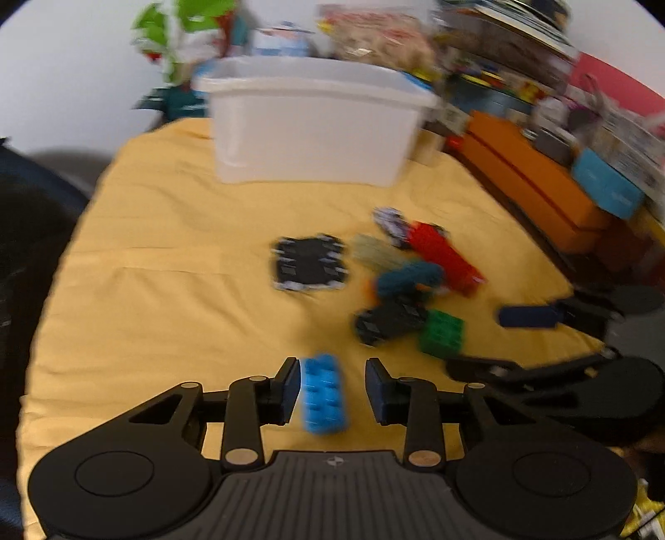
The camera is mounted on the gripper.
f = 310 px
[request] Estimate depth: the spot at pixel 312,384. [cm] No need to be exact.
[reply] Estimated at 18 centimeters.
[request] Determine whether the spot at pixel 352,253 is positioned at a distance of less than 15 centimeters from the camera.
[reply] no
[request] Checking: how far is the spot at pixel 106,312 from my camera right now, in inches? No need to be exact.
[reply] That's 8 inches.
